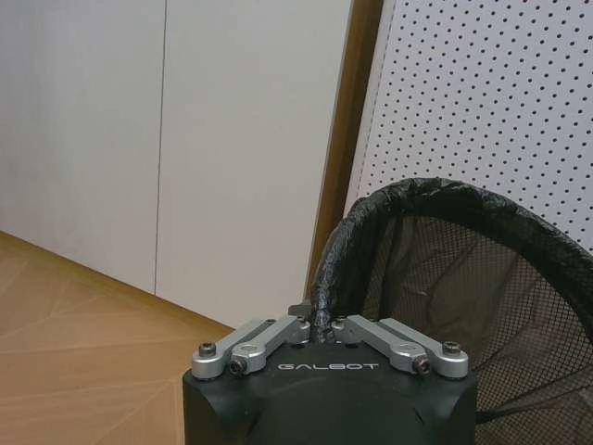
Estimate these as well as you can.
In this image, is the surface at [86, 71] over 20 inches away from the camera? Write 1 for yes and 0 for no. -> 1
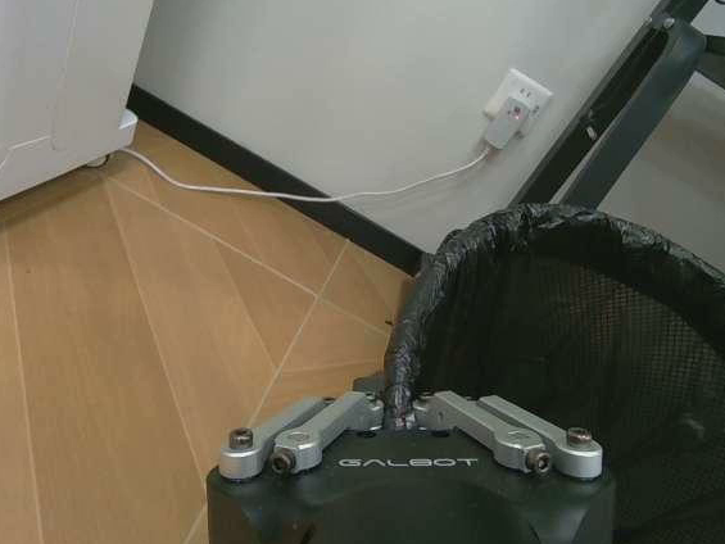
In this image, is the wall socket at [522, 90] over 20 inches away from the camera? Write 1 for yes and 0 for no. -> 1
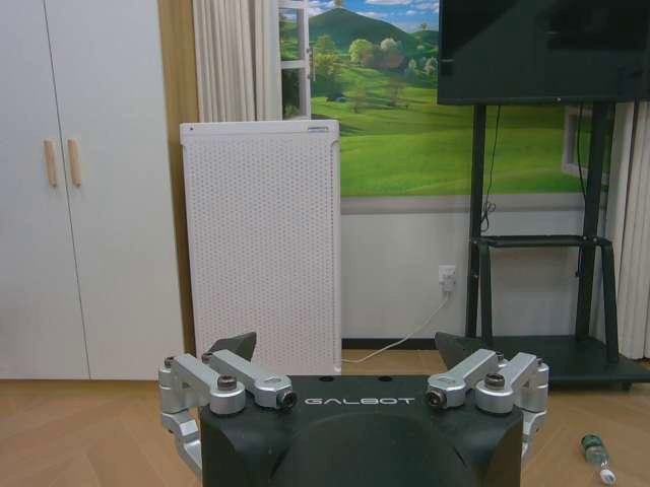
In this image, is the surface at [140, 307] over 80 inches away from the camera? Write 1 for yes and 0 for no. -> 0
